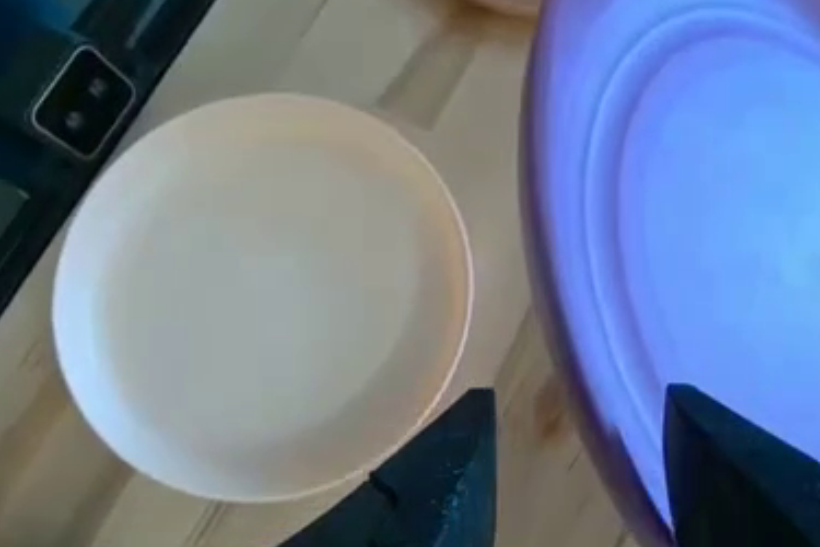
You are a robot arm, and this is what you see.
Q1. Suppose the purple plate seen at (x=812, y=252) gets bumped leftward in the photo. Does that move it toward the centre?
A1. yes

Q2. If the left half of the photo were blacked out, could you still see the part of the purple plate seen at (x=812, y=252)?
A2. yes

